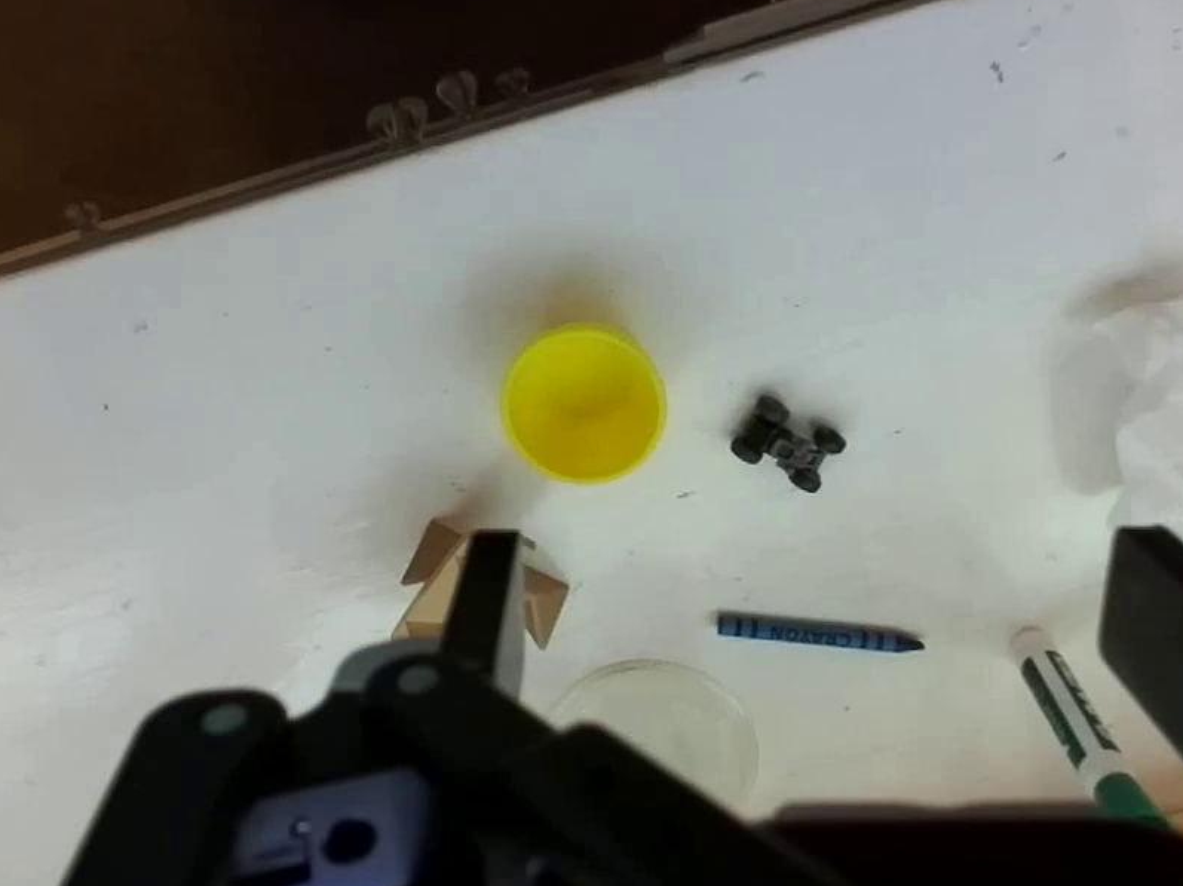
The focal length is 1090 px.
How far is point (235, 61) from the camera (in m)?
1.238
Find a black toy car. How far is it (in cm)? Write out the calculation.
Position in the image: (791, 444)
Edges: (743, 419), (822, 462)
Size in pixels = sqrt((822 - 743)**2 + (462 - 419)**2) = 90 px
Actual size ~ 3.5 cm
Distance from the camera = focal length * actual size / size in pixels = 1090 * 3.5 / 90 = 42.4 cm
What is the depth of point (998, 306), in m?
0.403
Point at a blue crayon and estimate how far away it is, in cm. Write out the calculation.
Position in the image: (818, 634)
Edges: (715, 623), (923, 643)
Size in pixels = sqrt((923 - 715)**2 + (643 - 623)**2) = 209 px
Actual size ~ 8.7 cm
Distance from the camera = focal length * actual size / size in pixels = 1090 * 8.7 / 209 = 45.4 cm
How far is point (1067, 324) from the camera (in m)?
0.405
